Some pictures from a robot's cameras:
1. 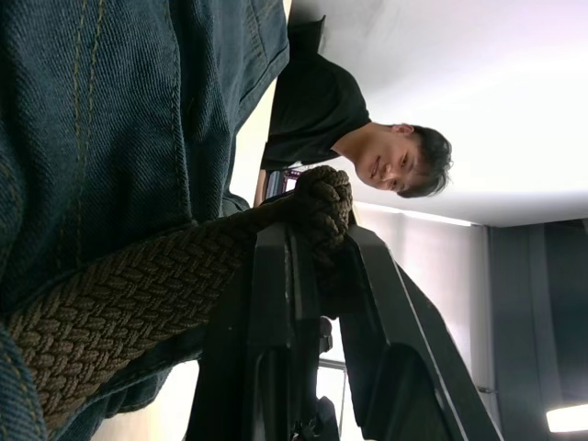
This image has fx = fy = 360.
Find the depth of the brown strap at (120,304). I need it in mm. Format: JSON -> {"estimate_mm": 99}
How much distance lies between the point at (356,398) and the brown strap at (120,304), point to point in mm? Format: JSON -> {"estimate_mm": 68}
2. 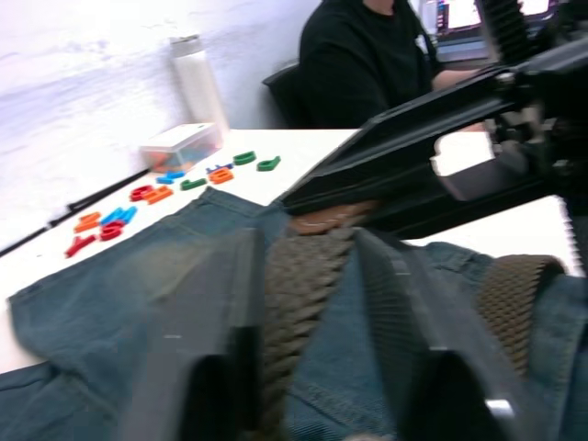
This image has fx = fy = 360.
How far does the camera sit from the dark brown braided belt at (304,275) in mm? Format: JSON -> {"estimate_mm": 94}
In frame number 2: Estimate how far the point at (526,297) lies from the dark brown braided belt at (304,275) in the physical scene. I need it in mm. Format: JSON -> {"estimate_mm": 153}
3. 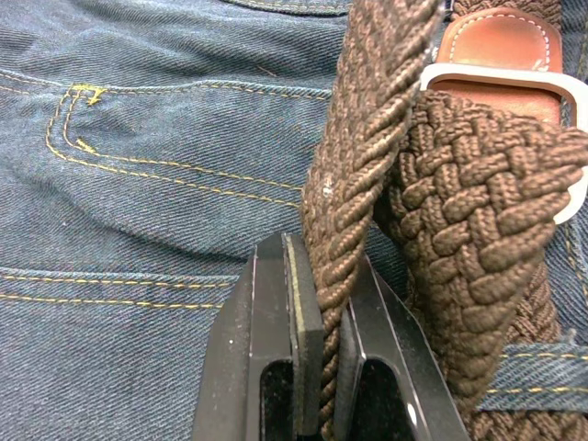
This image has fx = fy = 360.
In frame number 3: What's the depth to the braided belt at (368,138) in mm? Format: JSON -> {"estimate_mm": 62}
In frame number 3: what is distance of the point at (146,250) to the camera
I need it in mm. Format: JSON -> {"estimate_mm": 105}
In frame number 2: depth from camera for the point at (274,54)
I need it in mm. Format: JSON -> {"estimate_mm": 934}
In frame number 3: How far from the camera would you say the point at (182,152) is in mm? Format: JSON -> {"estimate_mm": 117}
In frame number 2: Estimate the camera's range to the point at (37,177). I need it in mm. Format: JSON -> {"estimate_mm": 558}
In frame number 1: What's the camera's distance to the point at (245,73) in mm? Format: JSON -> {"estimate_mm": 329}
